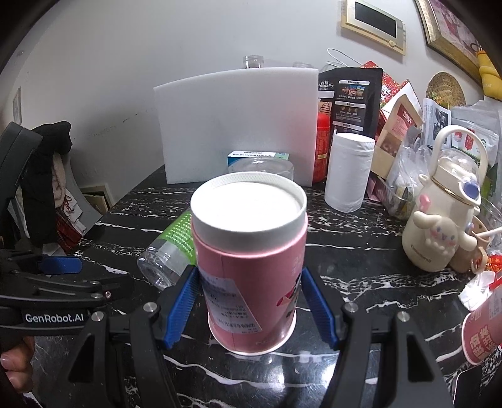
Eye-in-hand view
Question: What width must the gripper clear to close on the pink cup at pixel x=248, y=227? Report lengths in centimetres. Number only.
Answer: 5.6

Question: Is the white roll at pixel x=351, y=155 farther from the camera than the pink cup at pixel x=248, y=227, or is it the other way around?
Answer: white roll

